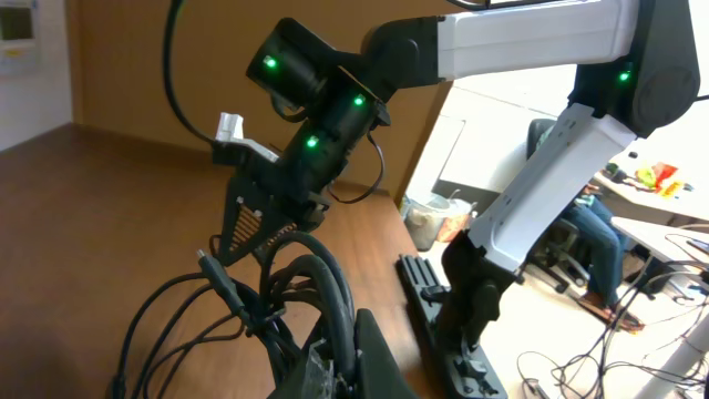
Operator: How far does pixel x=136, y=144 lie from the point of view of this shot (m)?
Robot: 0.823 m
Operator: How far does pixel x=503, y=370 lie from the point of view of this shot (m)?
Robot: 1.647 m
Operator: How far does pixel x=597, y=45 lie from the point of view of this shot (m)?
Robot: 0.328 m
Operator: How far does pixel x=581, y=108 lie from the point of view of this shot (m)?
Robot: 0.381 m
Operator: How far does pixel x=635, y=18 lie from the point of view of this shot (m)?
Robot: 0.320 m
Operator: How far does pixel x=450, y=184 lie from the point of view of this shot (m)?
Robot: 2.810 m
